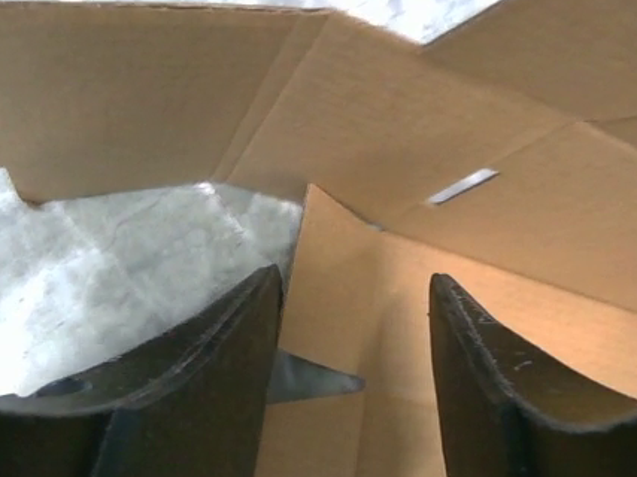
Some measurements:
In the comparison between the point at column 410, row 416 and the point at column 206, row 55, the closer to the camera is the point at column 206, row 55.
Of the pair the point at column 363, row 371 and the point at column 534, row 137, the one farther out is the point at column 363, row 371.
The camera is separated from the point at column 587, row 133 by 10.5 centimeters.
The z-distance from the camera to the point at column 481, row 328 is 10.2 centimeters.
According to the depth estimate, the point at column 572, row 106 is 9.6 centimeters from the camera.
